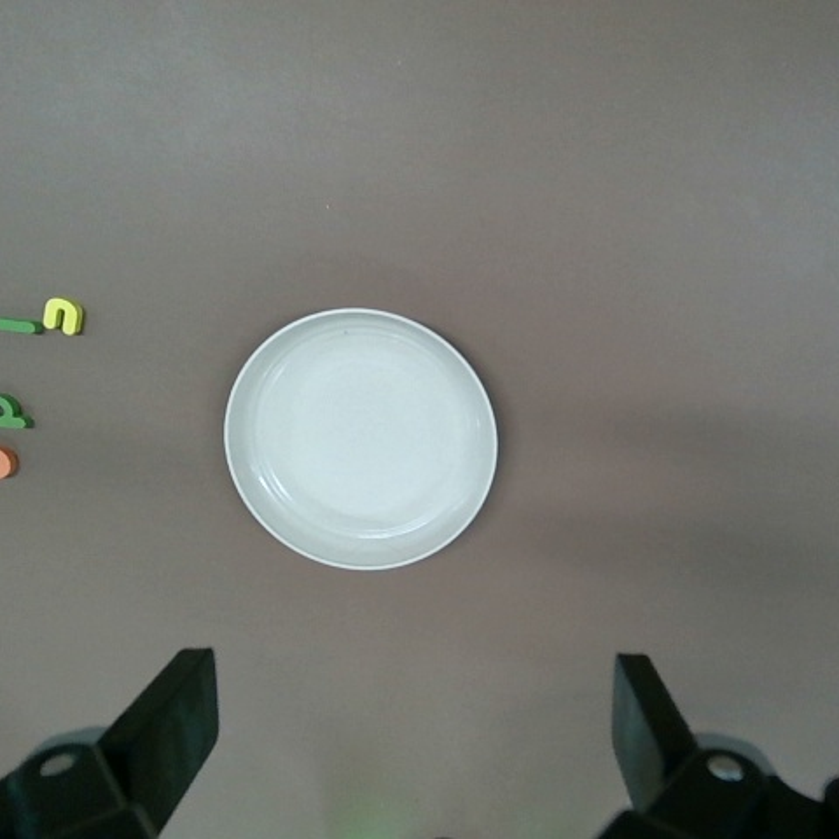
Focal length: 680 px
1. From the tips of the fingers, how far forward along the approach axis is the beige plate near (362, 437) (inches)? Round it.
14
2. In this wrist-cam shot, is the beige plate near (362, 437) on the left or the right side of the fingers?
left
